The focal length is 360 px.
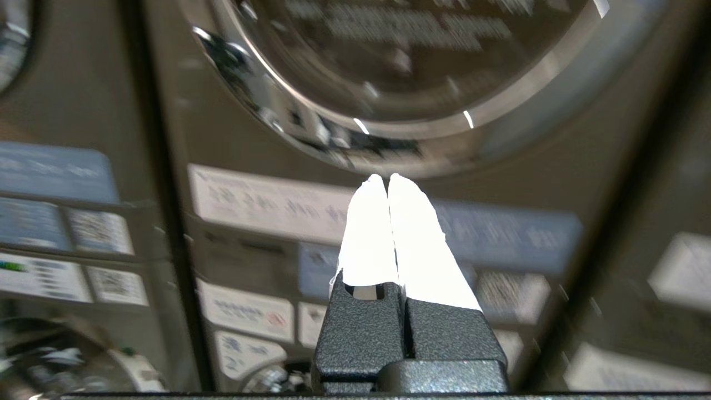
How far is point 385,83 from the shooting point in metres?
0.481

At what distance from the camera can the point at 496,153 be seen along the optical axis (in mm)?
483

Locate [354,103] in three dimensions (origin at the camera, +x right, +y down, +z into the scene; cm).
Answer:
(-0.4, -13.4, 49.6)

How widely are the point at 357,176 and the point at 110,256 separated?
0.507 metres

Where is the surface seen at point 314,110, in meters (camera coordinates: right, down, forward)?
(-0.058, -0.125, 0.498)

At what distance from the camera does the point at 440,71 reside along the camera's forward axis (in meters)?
0.463

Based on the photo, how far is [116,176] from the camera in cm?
59.2

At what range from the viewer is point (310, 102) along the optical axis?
0.495 meters

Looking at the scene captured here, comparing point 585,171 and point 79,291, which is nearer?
point 585,171

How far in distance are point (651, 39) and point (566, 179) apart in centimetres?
17.8

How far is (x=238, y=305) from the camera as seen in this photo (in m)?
0.684

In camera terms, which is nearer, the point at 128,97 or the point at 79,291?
the point at 128,97

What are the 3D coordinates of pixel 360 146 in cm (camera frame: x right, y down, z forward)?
(0.5, -7.8, 51.1)

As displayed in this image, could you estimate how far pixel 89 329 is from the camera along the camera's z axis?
79.7 centimetres

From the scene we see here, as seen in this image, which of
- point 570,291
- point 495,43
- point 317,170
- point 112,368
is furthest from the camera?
point 112,368

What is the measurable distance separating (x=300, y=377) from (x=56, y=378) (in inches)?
26.22

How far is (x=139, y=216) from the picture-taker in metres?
0.640

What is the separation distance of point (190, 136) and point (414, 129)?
32.1 centimetres

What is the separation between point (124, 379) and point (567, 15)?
113.2 centimetres

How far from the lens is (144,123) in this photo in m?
0.577

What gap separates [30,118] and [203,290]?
1.258 ft

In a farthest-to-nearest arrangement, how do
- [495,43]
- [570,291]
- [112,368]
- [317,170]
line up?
[112,368] > [570,291] > [317,170] > [495,43]

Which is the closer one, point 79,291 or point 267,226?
point 267,226
